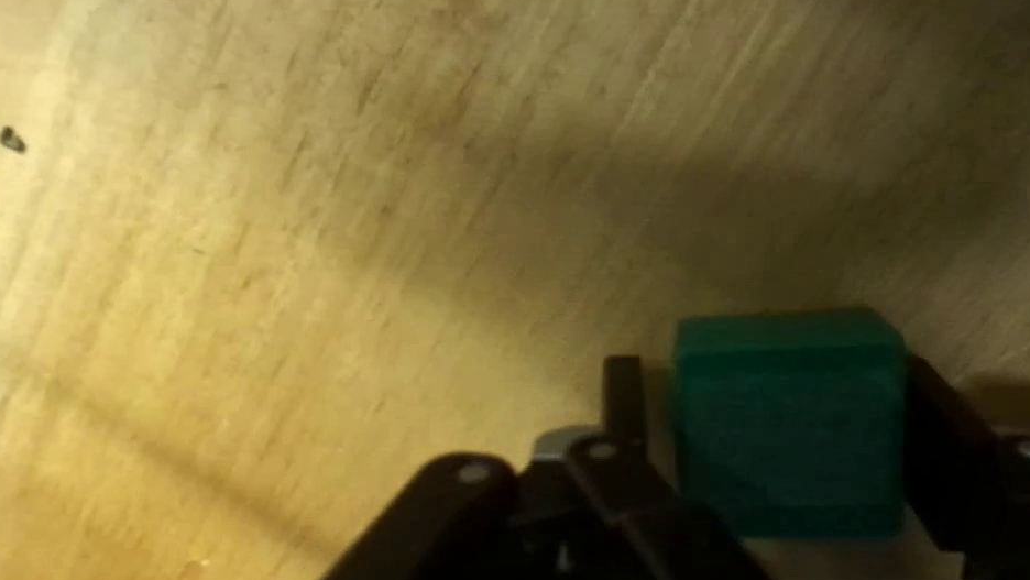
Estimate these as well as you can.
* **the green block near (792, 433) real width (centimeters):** 4.1
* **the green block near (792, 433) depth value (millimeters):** 147
